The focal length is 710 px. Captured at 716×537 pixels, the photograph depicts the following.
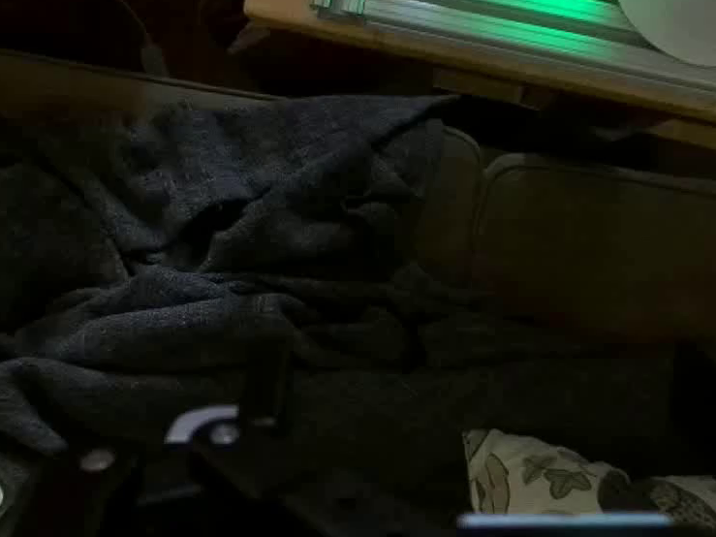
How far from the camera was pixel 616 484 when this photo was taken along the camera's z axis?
684 mm

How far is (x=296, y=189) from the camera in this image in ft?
2.509

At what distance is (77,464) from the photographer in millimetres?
105

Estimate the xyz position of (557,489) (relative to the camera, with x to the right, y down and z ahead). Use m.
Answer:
(0.190, 0.211, 0.677)

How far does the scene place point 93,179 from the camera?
787mm

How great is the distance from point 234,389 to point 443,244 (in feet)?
0.950

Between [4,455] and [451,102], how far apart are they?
0.637m

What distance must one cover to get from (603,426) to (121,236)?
1.821ft

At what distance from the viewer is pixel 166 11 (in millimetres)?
999

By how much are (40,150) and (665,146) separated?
839 mm

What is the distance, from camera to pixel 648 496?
0.670 metres

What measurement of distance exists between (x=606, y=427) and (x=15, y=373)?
60.8 cm

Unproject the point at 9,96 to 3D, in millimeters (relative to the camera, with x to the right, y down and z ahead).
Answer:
(-411, -203, 837)

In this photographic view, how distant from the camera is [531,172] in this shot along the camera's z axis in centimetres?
81.9

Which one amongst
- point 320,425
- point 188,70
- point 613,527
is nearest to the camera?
point 613,527

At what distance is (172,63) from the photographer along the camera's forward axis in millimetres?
1002

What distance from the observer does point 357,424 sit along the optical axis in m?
0.743

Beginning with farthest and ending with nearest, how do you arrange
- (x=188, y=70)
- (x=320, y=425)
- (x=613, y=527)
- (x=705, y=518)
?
(x=188, y=70), (x=320, y=425), (x=705, y=518), (x=613, y=527)

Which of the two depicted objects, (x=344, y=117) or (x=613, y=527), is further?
(x=344, y=117)

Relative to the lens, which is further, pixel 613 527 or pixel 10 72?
pixel 10 72

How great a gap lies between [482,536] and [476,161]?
76.6cm

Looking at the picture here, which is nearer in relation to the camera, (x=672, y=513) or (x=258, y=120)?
(x=672, y=513)

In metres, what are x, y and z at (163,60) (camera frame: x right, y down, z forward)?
(-0.274, -0.293, 1.002)
